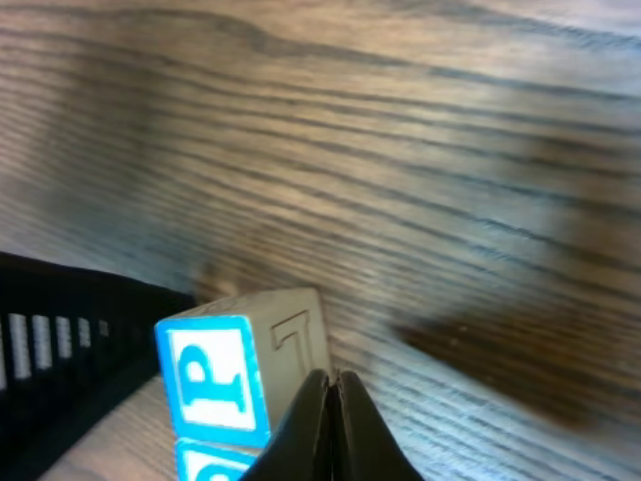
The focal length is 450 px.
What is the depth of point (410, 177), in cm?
10.6
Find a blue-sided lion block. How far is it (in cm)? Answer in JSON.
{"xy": [241, 348], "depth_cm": 9.7}
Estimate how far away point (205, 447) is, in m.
0.104
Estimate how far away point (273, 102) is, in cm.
12.2
